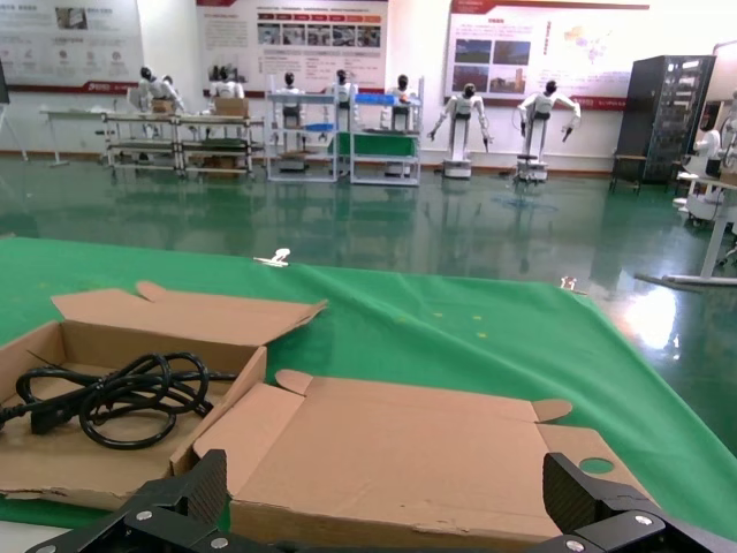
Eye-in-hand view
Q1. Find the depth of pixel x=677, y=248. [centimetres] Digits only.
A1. 378.1

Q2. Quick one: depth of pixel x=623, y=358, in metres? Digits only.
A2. 0.601

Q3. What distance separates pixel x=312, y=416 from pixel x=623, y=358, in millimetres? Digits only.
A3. 431

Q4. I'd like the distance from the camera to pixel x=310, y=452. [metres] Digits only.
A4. 0.368

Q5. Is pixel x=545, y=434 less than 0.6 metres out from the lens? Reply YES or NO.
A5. YES

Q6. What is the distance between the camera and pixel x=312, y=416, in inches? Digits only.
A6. 16.9

